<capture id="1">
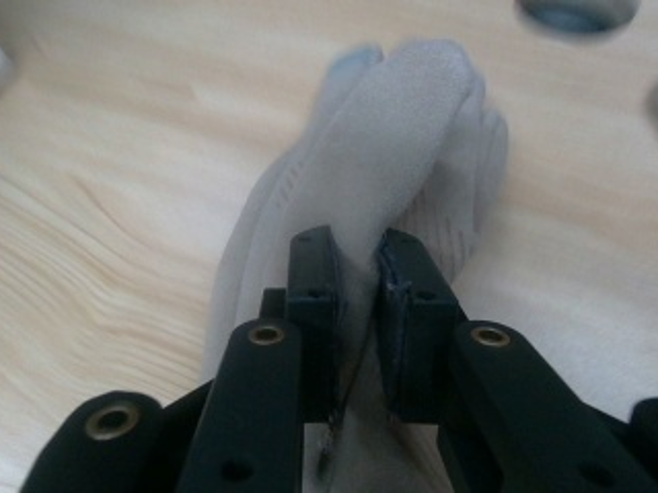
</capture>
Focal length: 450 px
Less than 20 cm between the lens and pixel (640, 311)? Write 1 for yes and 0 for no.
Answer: 1
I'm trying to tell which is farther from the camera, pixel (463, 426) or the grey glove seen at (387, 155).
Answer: The grey glove seen at (387, 155)
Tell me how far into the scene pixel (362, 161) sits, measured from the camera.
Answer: 11.6 cm
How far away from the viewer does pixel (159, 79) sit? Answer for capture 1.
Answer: 20.4 cm
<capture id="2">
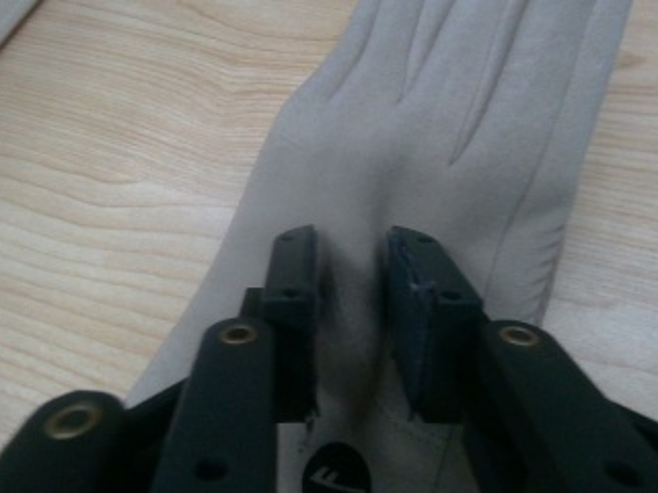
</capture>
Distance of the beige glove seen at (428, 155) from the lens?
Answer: 11.5 cm
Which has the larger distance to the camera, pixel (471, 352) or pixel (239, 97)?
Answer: Pixel (239, 97)
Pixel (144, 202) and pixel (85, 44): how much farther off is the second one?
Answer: 4.2 cm
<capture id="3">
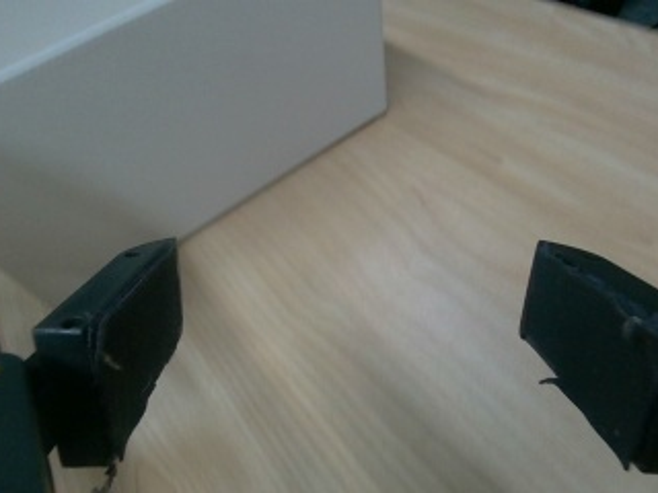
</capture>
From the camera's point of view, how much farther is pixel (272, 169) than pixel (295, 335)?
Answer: 6.6 cm
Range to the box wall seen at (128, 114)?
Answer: 23.0 cm
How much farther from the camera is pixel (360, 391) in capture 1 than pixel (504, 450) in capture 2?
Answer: 3.5 cm
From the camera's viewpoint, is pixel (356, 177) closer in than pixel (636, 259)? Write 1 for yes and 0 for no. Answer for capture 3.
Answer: 0
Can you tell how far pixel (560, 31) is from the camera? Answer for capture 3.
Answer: 38.9 cm
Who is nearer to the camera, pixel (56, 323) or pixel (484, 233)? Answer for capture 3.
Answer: Pixel (56, 323)
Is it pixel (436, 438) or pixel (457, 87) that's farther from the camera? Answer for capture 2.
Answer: Pixel (457, 87)
